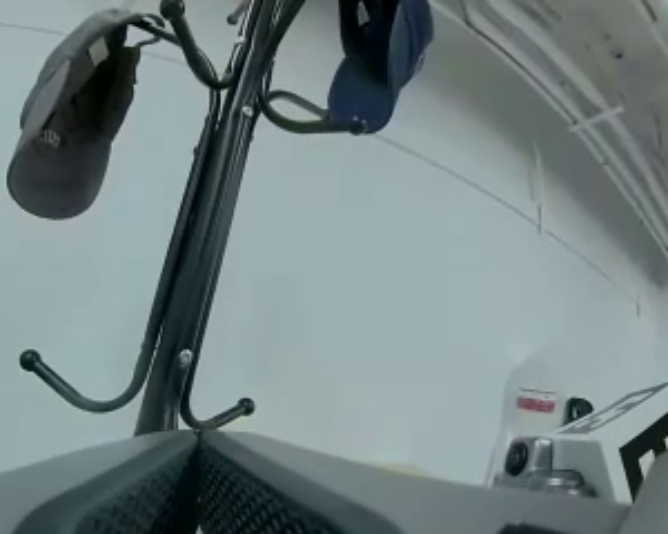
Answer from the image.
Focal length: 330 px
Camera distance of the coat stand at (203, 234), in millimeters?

Approx. 287 millimeters.

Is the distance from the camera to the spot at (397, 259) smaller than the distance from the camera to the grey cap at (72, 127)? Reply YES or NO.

NO.

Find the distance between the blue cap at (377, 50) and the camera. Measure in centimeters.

Approx. 47.4 centimeters.

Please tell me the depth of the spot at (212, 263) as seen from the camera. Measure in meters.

Approx. 0.293 meters.

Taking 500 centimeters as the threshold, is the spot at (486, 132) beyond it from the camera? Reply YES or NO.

NO.

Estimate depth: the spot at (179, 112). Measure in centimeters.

Approx. 113.0 centimeters.

